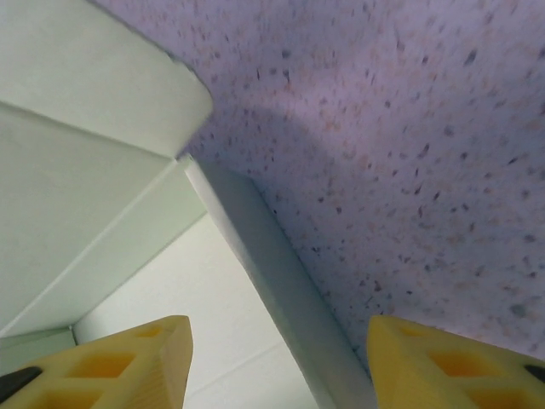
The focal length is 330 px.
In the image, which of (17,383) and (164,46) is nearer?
(17,383)

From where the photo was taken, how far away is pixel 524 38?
0.353 ft

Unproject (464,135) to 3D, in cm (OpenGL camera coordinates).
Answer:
(6.5, 2.5, -11.4)

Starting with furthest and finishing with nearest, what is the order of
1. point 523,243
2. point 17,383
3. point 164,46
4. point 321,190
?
1. point 164,46
2. point 321,190
3. point 523,243
4. point 17,383

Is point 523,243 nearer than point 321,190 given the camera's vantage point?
Yes

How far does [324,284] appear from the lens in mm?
132

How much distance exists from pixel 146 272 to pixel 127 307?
0.024 metres

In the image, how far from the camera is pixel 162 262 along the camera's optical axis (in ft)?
0.552

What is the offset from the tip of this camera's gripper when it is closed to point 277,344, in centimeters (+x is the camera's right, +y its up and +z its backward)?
(0.0, -2.3, -4.6)

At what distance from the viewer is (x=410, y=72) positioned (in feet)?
0.402

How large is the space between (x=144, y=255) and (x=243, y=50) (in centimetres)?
10.9

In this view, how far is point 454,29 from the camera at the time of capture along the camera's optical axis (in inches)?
4.61

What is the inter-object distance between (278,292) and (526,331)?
7.8cm

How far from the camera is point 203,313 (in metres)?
0.156

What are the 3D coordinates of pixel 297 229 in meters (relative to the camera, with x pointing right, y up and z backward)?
(0.010, -0.009, -0.139)

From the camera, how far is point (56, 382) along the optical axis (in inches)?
2.36

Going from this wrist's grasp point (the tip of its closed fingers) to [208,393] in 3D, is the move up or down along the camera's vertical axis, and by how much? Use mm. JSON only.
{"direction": "down", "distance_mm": 51}

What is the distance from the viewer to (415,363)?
65mm

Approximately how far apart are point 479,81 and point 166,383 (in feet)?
0.430

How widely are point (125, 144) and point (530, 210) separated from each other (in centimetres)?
12.6

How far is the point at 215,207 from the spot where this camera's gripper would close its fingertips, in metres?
0.043

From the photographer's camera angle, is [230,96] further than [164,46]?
No

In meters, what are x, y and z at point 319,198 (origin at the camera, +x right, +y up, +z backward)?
(0.019, 0.004, -0.135)

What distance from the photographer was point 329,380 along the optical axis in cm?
9.6

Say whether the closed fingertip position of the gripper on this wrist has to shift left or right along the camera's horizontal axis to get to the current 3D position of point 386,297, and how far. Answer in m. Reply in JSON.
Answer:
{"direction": "right", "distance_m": 0.040}

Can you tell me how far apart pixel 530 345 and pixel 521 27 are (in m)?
0.102

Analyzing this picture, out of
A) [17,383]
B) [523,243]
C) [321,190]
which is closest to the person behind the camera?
[17,383]
